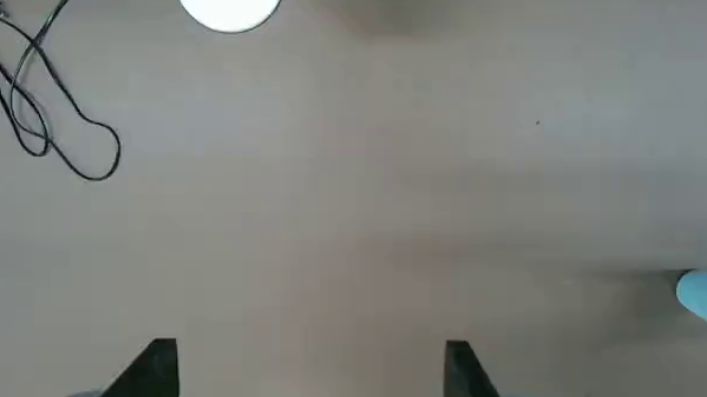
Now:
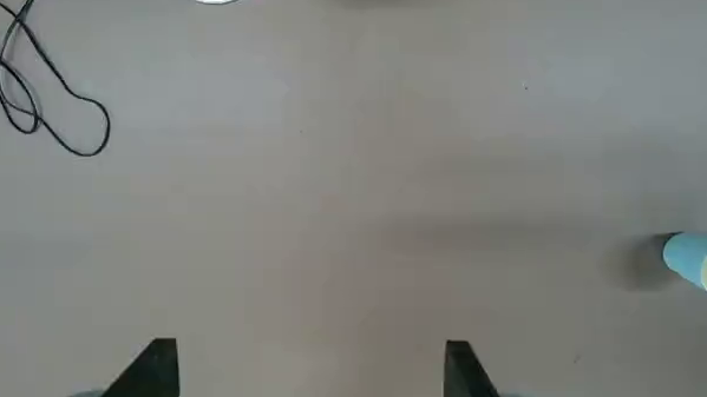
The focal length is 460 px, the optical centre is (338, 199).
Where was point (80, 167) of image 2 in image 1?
[89, 189]
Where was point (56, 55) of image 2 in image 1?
[69, 80]
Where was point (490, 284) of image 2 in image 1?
[499, 316]
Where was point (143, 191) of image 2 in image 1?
[151, 216]
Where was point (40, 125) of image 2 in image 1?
[51, 148]
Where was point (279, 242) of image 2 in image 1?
[287, 270]
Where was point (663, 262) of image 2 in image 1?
[677, 299]
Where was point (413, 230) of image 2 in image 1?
[423, 260]
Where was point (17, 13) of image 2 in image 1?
[33, 38]
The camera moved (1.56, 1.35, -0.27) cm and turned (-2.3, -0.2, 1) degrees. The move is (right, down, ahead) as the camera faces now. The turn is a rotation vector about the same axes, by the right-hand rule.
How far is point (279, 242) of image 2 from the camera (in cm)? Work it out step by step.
Same point in image 1: (287, 270)
Lens distortion: small
Without the rotation = (287, 270) rotated by (2.3, 0.2, -1) degrees = (290, 252)
Parallax in x = 290 - 279 = 11 px
Pixels from centre = 290 - 338 = -48 px
Depth = (focal length × move right - pixels from centre × move ahead) / parallax = (460 × 1.56 - (-48) × (-0.27)) / 11 = (717.6 - 12.96) / 11 = 704.64 / 11 = 64.1 cm
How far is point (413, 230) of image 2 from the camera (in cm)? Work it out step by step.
Same point in image 1: (423, 260)
Lens distortion: small
Without the rotation = (423, 260) rotated by (2.3, 0.2, -1) degrees = (425, 240)
Parallax in x = 425 - 413 = 12 px
Pixels from centre = 425 - 338 = 87 px
Depth = (focal length × move right - pixels from centre × move ahead) / parallax = (460 × 1.56 - 87 × (-0.27)) / 12 = (717.6 - (-23.49)) / 12 = 741.09 / 12 = 61.8 cm
